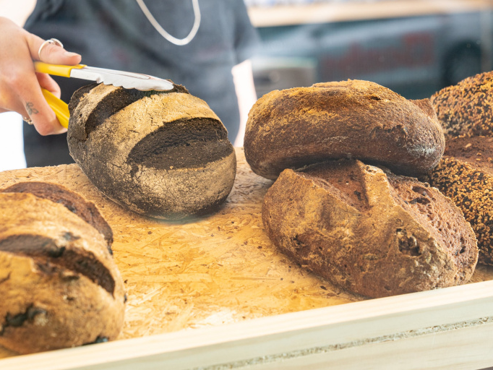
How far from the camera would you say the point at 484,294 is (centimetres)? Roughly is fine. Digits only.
73
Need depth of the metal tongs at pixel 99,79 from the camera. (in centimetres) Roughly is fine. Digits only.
83
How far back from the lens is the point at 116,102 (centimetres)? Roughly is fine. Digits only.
86
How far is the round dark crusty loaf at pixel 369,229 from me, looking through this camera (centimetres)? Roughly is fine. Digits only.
74
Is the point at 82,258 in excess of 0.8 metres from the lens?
no
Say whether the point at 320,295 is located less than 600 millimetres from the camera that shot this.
no
